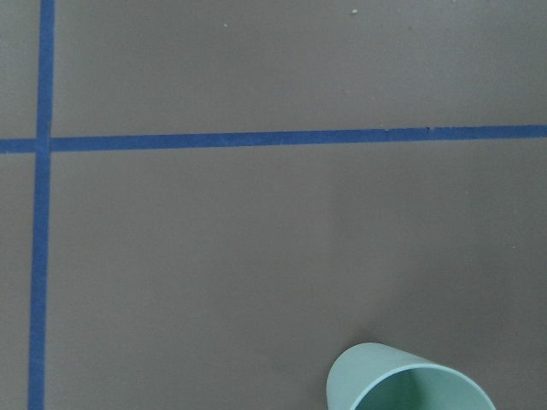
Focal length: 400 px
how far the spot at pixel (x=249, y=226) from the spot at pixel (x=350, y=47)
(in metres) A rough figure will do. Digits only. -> 0.15
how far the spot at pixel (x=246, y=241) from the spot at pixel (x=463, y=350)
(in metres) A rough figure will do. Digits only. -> 0.16
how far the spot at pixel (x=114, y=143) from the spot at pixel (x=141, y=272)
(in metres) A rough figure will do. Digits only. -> 0.09
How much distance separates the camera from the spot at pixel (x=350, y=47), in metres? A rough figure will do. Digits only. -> 0.29
